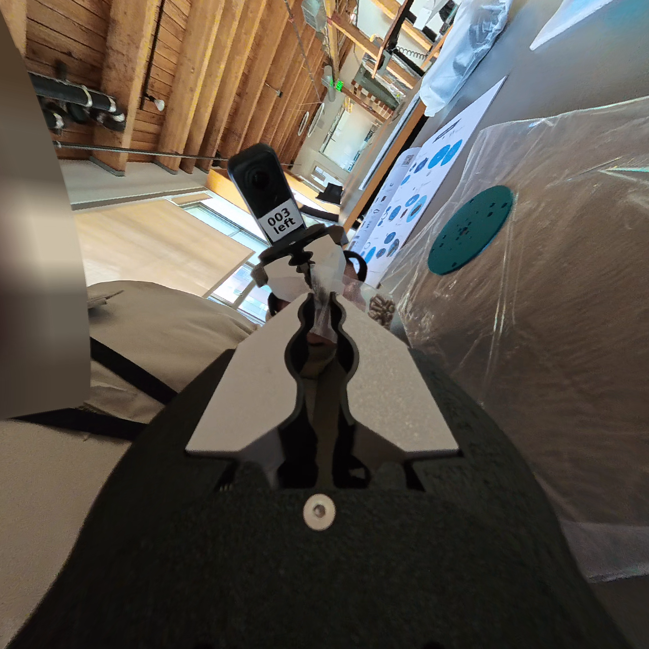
Question: From this vantage point, how far off is the point at column 488, row 190? Reply in plain English.
Answer: Estimated at 22.6 cm.

Question: I'm trying to tell which is farther from the camera, the point at column 645, row 81 or the point at column 541, row 89. Reply in plain English.
Answer: It would be the point at column 541, row 89.

Question: Find the real distance, not the image one, between the point at column 240, row 245 and the point at column 549, row 285. Reply in plain English.
Answer: roughly 407.1 cm

Question: Give an estimate of the distance between the point at column 645, row 81 and the point at column 478, row 122. Reply in plain English.
Answer: Somewhere around 22.3 cm.

Question: Say which is more distant from the camera: the point at column 478, row 122 or the point at column 240, row 245. Reply in plain English.
Answer: The point at column 240, row 245.

Question: Tell me how far into the scene the point at column 549, row 285 sits, measured from the camera. Reply in plain English.
Answer: Around 13.1 cm.

